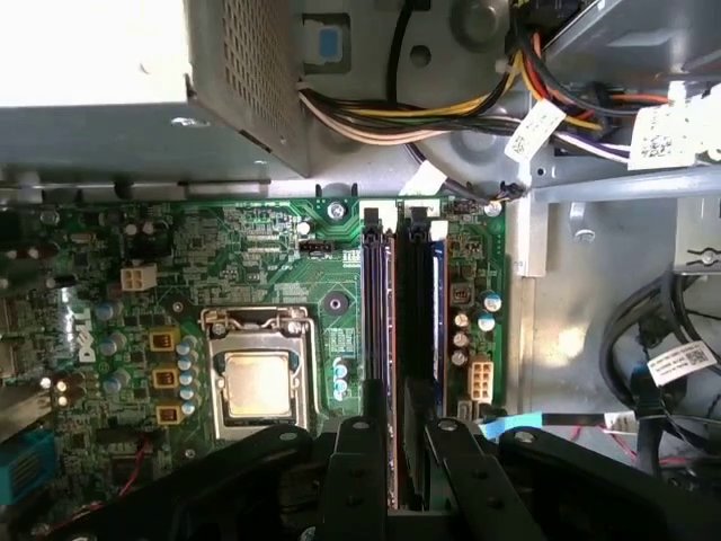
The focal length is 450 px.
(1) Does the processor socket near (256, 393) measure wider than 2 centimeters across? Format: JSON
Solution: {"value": true}
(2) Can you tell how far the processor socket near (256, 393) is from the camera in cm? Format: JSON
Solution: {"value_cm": 21.2}
